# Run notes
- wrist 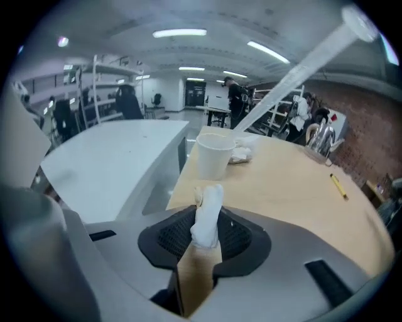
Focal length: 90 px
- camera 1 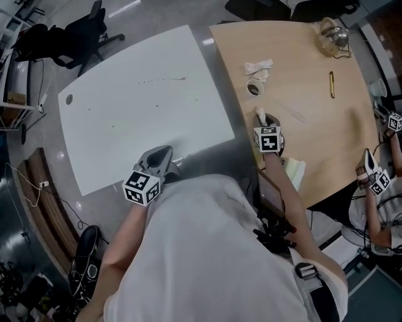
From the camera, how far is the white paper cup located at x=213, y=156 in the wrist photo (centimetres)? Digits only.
15.8
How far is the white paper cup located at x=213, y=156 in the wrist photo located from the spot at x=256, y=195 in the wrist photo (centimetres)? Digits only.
10.8
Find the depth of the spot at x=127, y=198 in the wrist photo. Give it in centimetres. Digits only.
12.3
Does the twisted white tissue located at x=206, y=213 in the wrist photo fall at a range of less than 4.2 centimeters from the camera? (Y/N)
N
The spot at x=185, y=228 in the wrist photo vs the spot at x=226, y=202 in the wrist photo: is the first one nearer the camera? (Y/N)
Y
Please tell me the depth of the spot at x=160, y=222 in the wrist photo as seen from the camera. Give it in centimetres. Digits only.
6.4
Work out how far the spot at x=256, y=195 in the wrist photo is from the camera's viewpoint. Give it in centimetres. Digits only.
15.7
